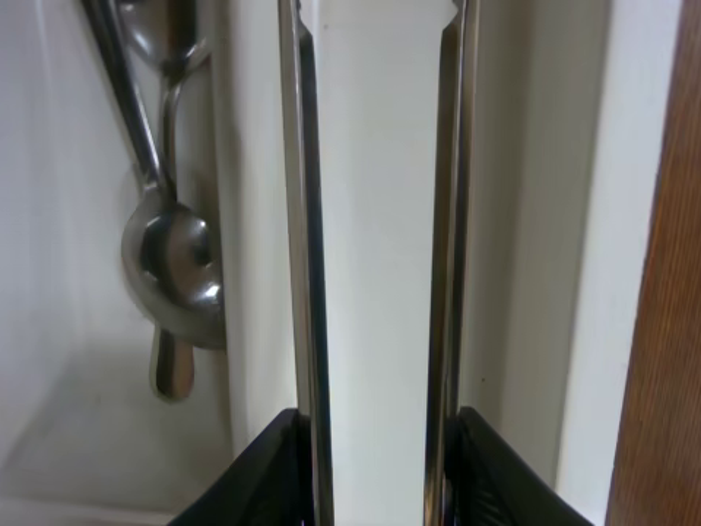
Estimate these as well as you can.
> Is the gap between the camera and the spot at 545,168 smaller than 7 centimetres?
Nope.
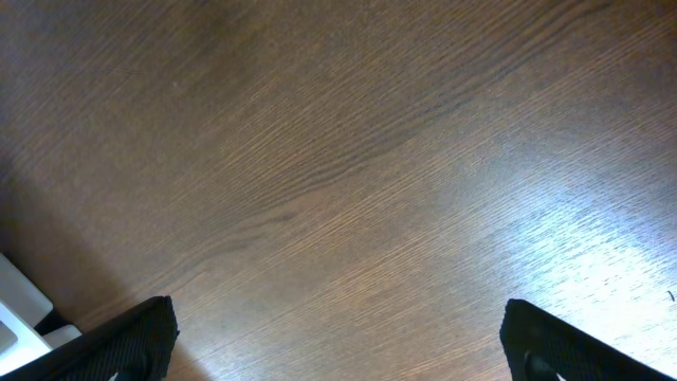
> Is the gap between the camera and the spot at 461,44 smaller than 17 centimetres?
Nope.
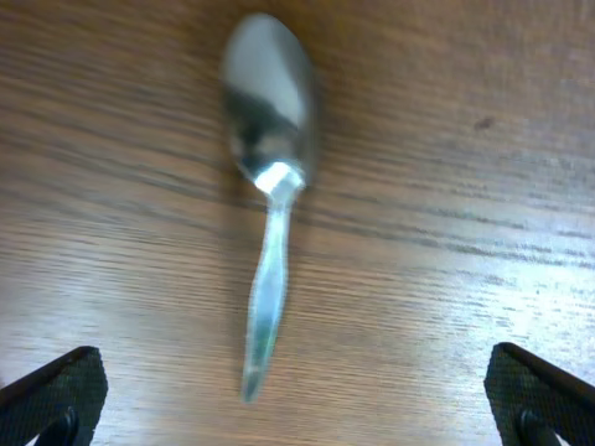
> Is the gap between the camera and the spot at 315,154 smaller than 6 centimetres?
Nope.
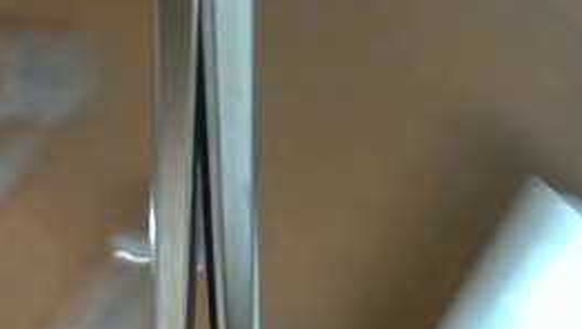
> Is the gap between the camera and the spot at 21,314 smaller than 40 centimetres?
Yep.
